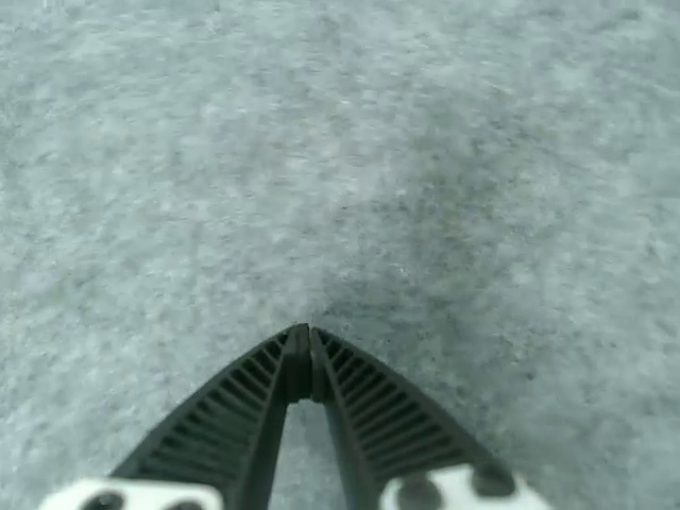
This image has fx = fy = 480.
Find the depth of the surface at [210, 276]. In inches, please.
About 6.5 in.

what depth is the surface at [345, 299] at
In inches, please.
Roughly 6.3 in from the viewpoint.

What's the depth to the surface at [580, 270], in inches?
The surface at [580, 270] sits about 6.3 in away.

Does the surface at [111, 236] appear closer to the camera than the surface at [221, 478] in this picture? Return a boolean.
False

